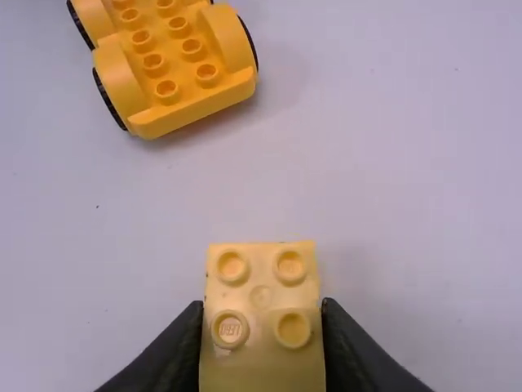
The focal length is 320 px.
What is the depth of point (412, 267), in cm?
10.7
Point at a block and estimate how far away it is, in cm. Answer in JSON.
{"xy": [262, 335], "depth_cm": 8.2}
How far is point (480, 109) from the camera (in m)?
0.133
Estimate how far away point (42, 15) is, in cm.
18.0
